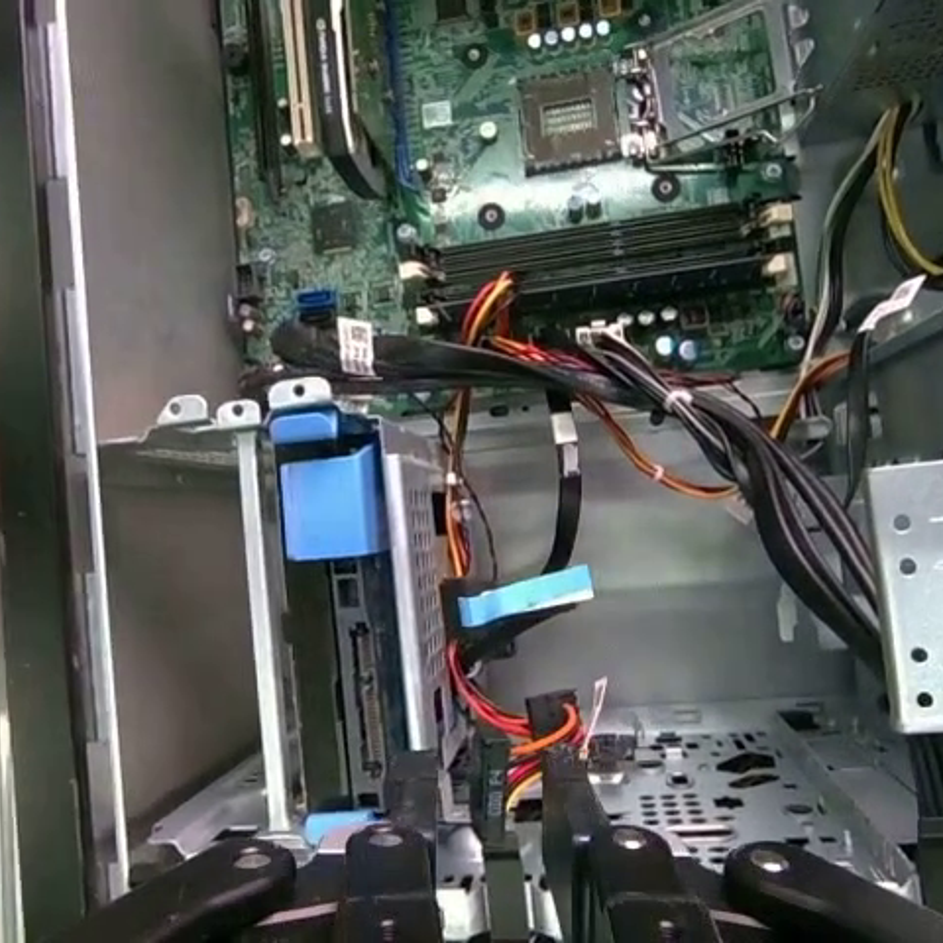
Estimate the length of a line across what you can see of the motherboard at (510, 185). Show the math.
True size ≈ 24.8 cm
Opposite edges: (234, 185), (796, 185)
Apparent size = 796 - 234 = 562 px
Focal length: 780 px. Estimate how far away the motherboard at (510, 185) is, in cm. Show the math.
Depth = focal length * true size / apparent size = 780 * 24.8 / 562 = 34.4 cm
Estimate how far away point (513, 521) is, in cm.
35.2
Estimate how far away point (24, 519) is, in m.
0.20
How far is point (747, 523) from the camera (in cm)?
33.5
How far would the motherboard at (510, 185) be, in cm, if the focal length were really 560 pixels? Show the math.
Depth = focal length * true size / apparent size = 560 * 24.8 / 562 = 24.7 cm
